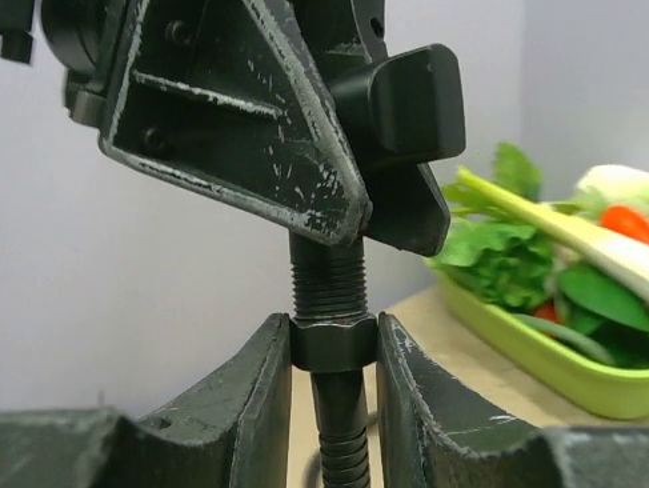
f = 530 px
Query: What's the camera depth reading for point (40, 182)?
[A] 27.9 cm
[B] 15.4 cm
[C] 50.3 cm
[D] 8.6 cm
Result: [C] 50.3 cm
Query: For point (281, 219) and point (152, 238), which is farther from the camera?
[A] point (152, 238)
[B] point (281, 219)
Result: [A] point (152, 238)
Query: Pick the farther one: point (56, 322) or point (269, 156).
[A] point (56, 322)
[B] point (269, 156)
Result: [A] point (56, 322)
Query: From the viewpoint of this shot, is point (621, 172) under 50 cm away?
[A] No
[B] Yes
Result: [A] No
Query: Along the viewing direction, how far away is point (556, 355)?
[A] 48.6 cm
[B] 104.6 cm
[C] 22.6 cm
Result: [A] 48.6 cm
